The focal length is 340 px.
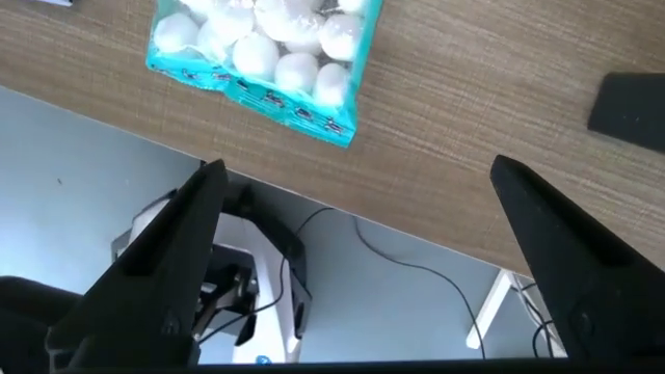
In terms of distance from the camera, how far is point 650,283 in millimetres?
68

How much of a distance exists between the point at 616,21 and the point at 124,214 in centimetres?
136.6

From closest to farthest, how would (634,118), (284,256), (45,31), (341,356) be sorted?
(634,118) → (45,31) → (284,256) → (341,356)

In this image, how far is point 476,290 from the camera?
1135 mm

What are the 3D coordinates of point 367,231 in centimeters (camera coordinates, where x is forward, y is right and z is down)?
(112.8, 12.1, 15.1)

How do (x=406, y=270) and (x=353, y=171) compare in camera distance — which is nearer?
(x=353, y=171)

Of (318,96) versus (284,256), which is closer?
(318,96)

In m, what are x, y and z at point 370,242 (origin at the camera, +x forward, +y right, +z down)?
(1.138, 0.132, 0.191)

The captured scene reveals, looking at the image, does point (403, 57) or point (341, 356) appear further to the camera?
point (341, 356)

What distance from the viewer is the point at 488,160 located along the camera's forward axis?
8.76 inches

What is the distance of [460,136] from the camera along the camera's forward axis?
221mm

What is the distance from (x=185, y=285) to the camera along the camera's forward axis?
0.087 metres

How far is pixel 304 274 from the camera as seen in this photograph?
3.833 ft

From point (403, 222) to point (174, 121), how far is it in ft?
0.593

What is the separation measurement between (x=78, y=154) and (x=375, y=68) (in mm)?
1296

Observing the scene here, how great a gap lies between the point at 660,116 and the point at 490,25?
96 millimetres

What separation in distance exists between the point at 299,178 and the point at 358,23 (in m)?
0.111

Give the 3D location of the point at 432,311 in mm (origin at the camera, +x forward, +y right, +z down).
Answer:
(1171, 353, 436)

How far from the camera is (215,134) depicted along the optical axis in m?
0.242

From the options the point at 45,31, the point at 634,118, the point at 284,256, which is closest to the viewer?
the point at 634,118

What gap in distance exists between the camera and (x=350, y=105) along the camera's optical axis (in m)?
0.195

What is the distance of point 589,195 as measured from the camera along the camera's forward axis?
220mm

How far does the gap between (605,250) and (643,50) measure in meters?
0.190
